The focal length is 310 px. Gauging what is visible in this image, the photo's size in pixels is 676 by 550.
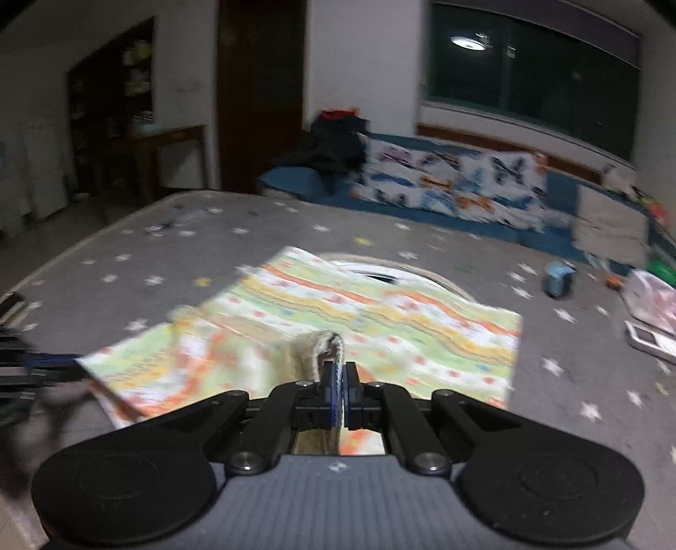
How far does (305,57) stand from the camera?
1785 millimetres

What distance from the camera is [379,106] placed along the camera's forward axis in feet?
6.073

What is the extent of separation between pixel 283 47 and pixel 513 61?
75.43 inches

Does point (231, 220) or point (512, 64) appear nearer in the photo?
point (231, 220)

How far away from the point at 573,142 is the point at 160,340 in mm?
2893

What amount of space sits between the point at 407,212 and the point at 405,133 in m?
0.735

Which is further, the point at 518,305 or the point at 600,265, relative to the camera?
the point at 600,265

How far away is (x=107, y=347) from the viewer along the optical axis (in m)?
0.264

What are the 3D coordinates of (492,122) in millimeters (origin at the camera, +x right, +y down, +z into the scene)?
(1223, -1345, 2006)

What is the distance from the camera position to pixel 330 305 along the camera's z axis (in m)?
0.348

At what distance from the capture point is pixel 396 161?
1773 mm

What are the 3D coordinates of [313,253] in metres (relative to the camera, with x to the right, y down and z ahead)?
(-0.037, -0.057, 0.452)

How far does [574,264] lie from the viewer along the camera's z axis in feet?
1.583

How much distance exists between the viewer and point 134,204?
276.3cm

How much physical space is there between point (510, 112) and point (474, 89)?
1.189ft

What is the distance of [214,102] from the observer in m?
2.178

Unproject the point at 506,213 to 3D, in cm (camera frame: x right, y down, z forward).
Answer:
(97.8, -46.1, 159.4)

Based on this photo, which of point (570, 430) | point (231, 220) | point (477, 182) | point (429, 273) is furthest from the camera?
point (477, 182)

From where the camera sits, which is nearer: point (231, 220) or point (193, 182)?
point (231, 220)

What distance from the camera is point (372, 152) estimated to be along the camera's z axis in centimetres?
182.1

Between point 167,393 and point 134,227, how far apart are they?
1.596 feet

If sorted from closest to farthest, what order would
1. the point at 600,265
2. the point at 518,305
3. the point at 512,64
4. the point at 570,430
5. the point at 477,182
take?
the point at 570,430
the point at 518,305
the point at 600,265
the point at 477,182
the point at 512,64

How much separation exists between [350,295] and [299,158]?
4.425 ft
